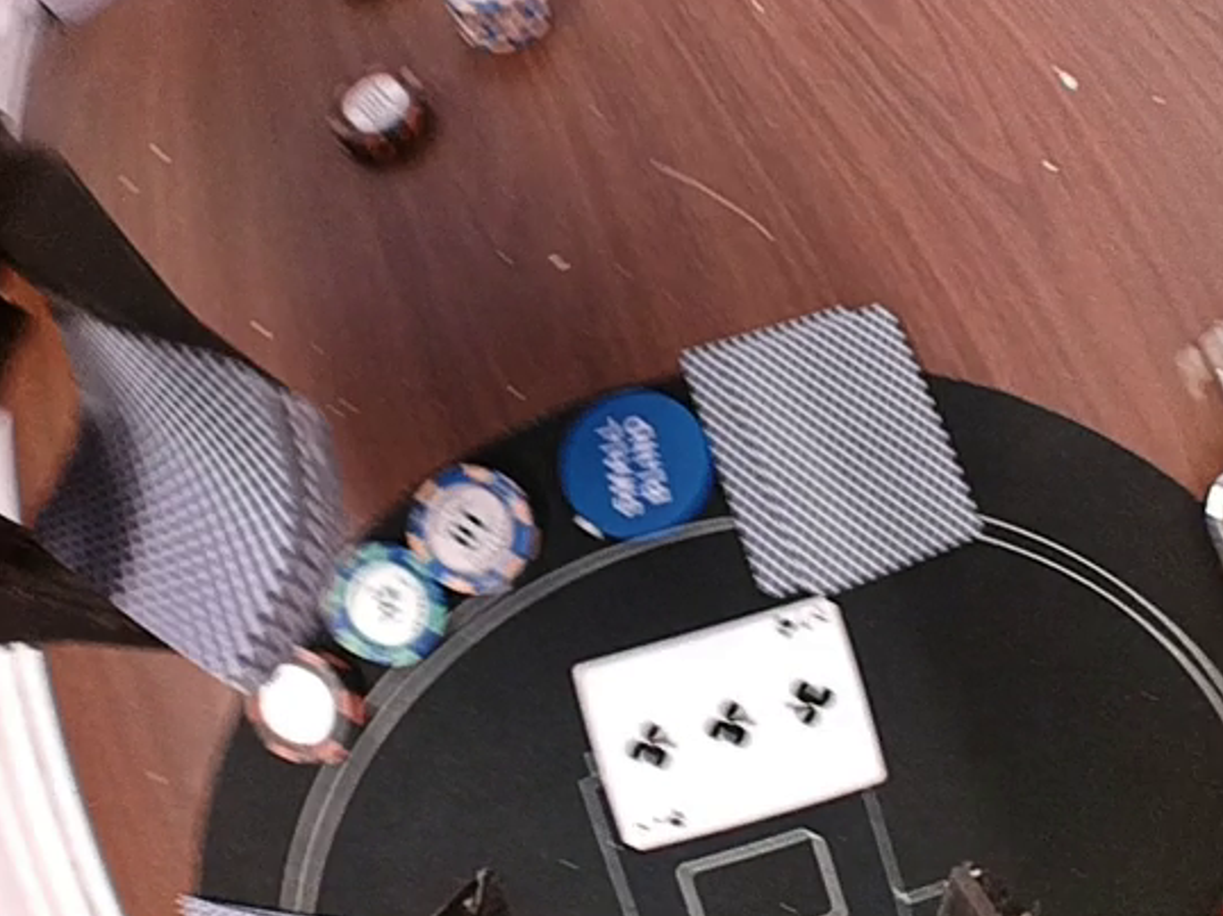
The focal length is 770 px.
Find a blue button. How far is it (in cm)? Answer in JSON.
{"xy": [628, 462], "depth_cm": 25.0}
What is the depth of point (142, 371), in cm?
11.7
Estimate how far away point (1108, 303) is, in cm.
26.6
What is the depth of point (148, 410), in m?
0.119
